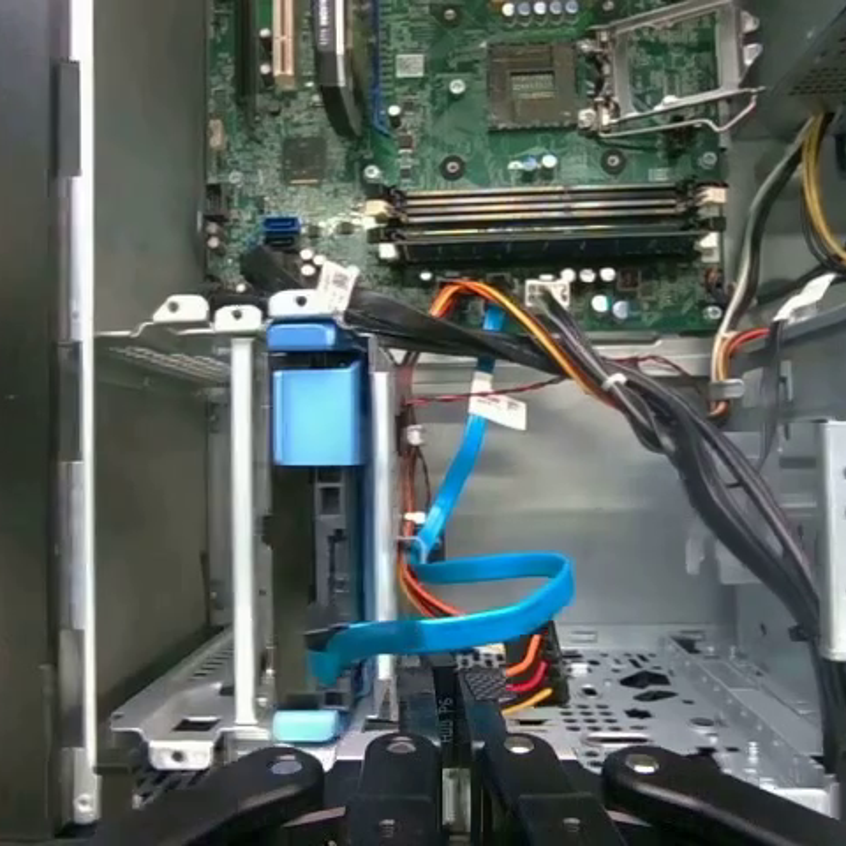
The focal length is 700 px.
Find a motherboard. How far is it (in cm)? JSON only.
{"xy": [413, 141], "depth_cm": 33.3}
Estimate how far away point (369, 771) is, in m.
0.106
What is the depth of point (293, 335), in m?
0.187
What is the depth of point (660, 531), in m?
0.337
